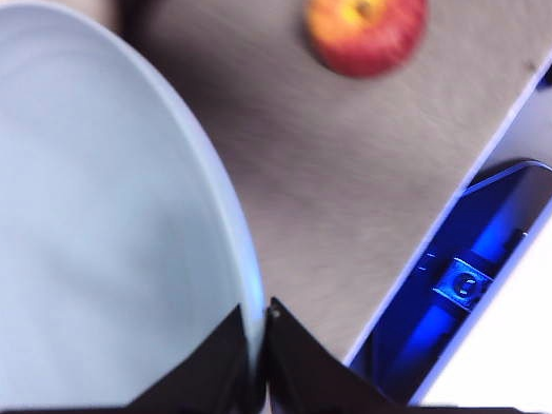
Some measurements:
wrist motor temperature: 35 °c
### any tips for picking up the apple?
grip it gently around its sides so it doesn't bruise or roll away.

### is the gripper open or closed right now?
it looks closed, with its dark fingers pinched together at the bottom of the view.

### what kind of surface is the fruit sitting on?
it's on a plain, flat greyish-brown surface.

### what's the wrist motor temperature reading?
the wrist motor is reading 35 °c.

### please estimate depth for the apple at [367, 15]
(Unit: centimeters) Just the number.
29.6

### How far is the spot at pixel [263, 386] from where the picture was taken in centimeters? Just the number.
11.5

